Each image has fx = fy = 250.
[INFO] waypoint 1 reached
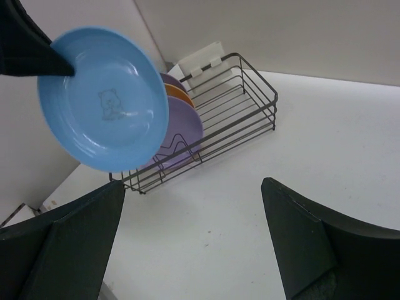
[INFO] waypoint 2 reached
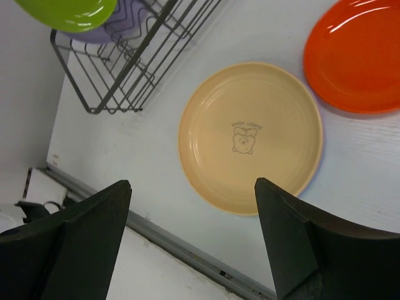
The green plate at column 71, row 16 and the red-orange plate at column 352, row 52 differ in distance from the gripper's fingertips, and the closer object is the red-orange plate.
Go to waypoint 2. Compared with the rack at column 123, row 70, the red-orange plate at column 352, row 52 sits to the right in the photo.
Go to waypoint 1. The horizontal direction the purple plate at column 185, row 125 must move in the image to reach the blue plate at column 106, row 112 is left.
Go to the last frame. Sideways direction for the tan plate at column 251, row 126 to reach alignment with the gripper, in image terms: left.
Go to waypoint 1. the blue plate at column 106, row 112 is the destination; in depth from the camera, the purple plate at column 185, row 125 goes closer
